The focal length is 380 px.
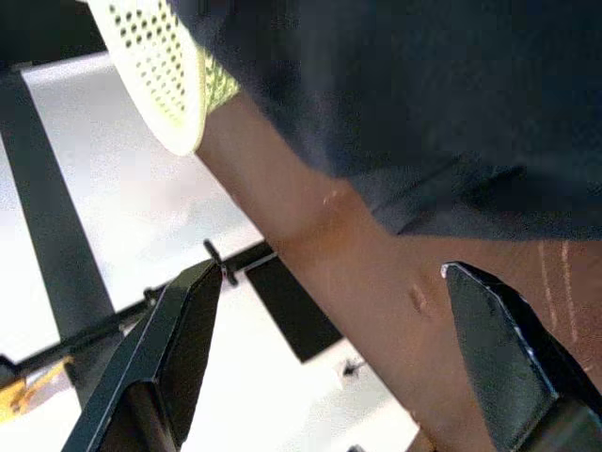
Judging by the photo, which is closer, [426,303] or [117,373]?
[117,373]

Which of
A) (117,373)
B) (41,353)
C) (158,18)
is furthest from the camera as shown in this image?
(41,353)

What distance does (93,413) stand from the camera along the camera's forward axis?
0.06 meters

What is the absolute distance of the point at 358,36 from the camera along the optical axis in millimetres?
87

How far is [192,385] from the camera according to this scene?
0.269ft

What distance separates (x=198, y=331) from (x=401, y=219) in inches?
3.34

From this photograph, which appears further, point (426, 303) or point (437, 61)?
point (426, 303)

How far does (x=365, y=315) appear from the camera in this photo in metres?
0.28

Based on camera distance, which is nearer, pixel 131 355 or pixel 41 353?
pixel 131 355

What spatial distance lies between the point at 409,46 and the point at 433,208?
2.38 inches

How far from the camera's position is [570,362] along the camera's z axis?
6.8 cm

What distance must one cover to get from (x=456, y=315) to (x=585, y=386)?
1.55 inches

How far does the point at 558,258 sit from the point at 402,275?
9.4 cm

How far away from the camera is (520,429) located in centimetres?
7.1

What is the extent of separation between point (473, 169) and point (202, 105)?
143 millimetres

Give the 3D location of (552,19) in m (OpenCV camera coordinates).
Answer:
(0.046, -0.038, 0.069)

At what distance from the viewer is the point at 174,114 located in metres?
0.29

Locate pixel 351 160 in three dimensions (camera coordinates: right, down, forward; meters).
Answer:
(0.016, -0.021, 0.122)

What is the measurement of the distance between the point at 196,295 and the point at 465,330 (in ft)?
0.22

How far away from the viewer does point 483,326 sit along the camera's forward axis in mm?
87

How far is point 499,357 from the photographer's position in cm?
7.8

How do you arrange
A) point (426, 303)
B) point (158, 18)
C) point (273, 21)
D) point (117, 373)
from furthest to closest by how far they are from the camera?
point (158, 18), point (426, 303), point (273, 21), point (117, 373)

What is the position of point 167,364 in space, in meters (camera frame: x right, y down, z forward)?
(-0.025, 0.025, 0.069)
